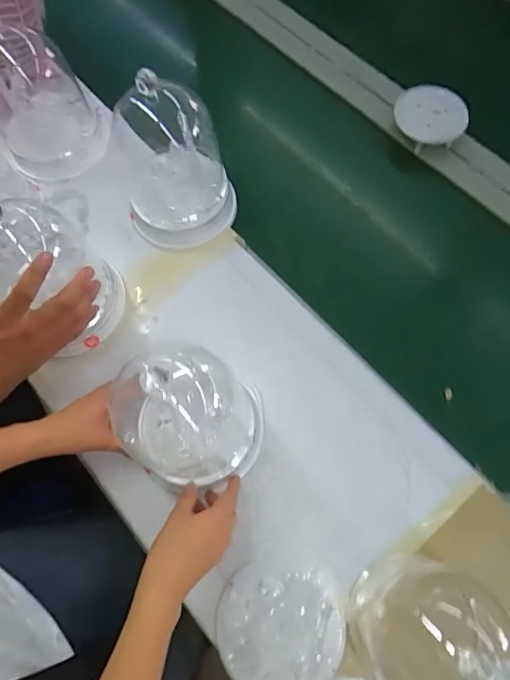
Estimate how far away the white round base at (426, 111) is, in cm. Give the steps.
Opposite edges: (393, 115), (469, 115)
Physical span: about 10.8 cm
Span in pixels = 469 - 393 = 76 px
Focal length: about 470 px
Depth = focal length * physical span / span in pixels = 470 * 10.8 / 76 = 66.8 cm
